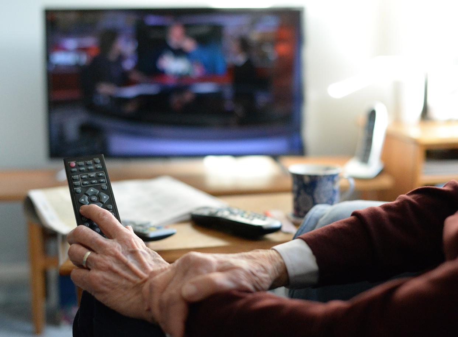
- depth check: the white shirt cuff near (298, 263) vs the flat screen television near (175, 81), which is farther
= flat screen television
- In terms of distance from the camera, by what margin does the folded newspaper near (128, 203) exceed the black remote control near (236, 221) in m? Number only.
= 0.24
- How far does the camera sit from pixel (103, 76) in m? Number only.
= 2.25
